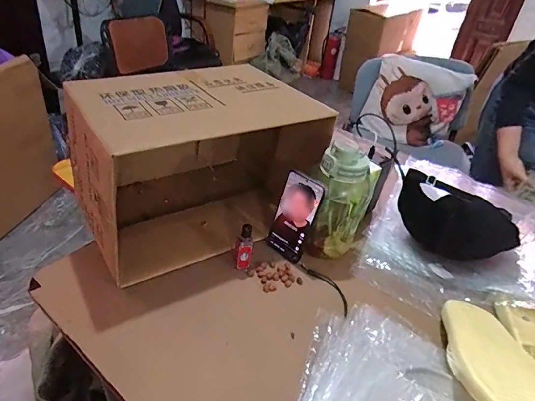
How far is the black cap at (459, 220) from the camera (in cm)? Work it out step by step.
Endpoints: (399, 193), (519, 245)
True span ≈ 23.4 cm
Span in pixels = √((519 − 399)² + (245 − 193)²) = 131 px
Focal length ≈ 390 px
Distance = focal length × true span ÷ span in pixels = 390 × 23.4 ÷ 131 = 69.7 cm
